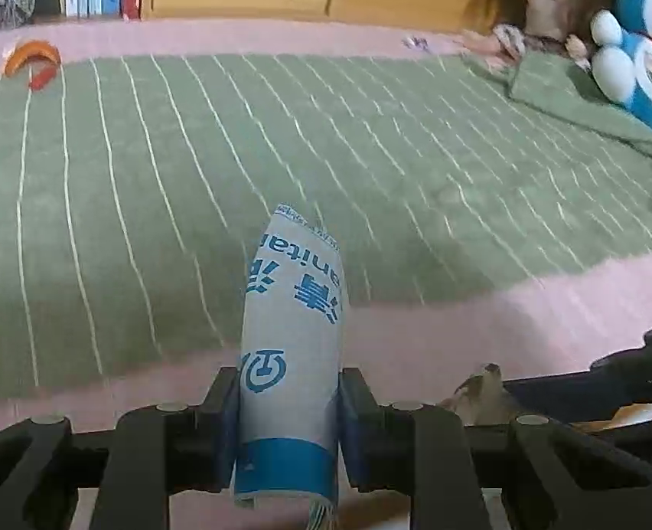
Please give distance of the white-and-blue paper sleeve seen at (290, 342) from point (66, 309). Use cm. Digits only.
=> 16.9
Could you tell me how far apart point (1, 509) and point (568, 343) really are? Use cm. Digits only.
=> 31.0
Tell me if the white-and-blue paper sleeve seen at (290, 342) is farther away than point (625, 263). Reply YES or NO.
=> NO
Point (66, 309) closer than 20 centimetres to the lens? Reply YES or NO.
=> NO
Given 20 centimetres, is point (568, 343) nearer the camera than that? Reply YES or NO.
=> NO
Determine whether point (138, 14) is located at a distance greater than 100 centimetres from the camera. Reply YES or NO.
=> NO
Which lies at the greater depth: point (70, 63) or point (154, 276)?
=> point (70, 63)
